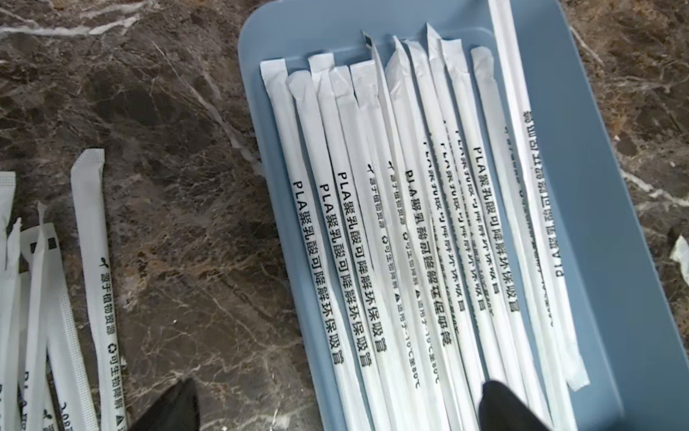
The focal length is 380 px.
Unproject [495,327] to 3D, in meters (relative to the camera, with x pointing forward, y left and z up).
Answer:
(0.217, -0.083, -0.057)

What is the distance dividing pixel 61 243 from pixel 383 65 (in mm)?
193

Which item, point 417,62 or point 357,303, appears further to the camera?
point 417,62

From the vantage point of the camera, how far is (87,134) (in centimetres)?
18.8

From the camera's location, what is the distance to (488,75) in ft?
0.778

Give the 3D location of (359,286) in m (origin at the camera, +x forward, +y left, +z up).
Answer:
(0.204, -0.007, -0.035)

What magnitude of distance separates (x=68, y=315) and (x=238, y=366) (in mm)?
83

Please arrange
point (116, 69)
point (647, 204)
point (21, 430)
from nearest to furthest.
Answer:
point (21, 430) < point (116, 69) < point (647, 204)

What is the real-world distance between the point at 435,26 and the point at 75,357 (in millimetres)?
256

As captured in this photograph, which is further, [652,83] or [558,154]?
[652,83]

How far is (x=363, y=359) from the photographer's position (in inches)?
7.72

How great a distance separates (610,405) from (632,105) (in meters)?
0.186

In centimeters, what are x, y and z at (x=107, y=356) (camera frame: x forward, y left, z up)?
(17.3, 10.9, -6.0)

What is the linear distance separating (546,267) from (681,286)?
111 millimetres

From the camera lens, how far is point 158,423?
8.0cm

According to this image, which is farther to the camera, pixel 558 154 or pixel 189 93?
pixel 558 154

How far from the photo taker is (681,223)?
26.6 centimetres

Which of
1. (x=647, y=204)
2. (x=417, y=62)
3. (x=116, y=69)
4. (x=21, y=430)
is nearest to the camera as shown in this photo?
(x=21, y=430)

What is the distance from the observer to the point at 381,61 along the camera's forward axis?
22.2 cm

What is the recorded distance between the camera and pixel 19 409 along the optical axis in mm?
165

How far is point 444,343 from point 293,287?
86 millimetres

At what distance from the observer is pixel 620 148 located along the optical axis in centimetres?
26.3

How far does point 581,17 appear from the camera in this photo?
0.270 m
